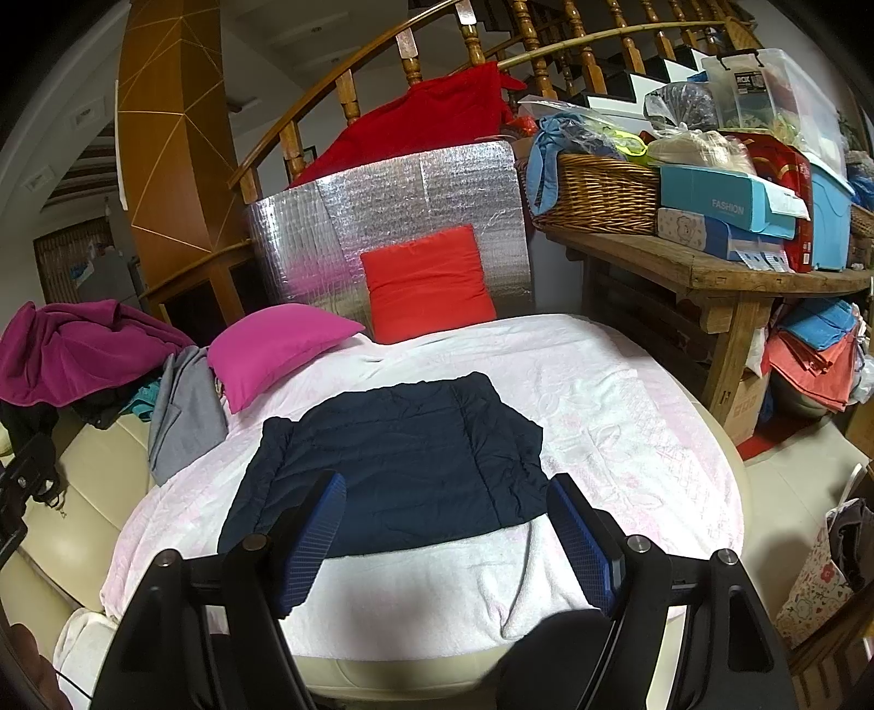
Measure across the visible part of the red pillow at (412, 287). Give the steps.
Actual span ≈ 38.8 cm
Endpoints: (370, 297), (482, 271)
Apparent span = √((482 - 370)² + (297 - 271)²) = 115 px
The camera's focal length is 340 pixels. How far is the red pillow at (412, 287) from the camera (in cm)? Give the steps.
Depth = focal length × actual span / apparent span = 340 × 38.8 / 115 = 114.7 cm
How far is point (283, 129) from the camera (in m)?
0.90
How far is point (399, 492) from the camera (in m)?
0.41
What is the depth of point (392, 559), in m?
0.39
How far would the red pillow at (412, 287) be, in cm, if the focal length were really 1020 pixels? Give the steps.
Depth = focal length × actual span / apparent span = 1020 × 38.8 / 115 = 344.1 cm
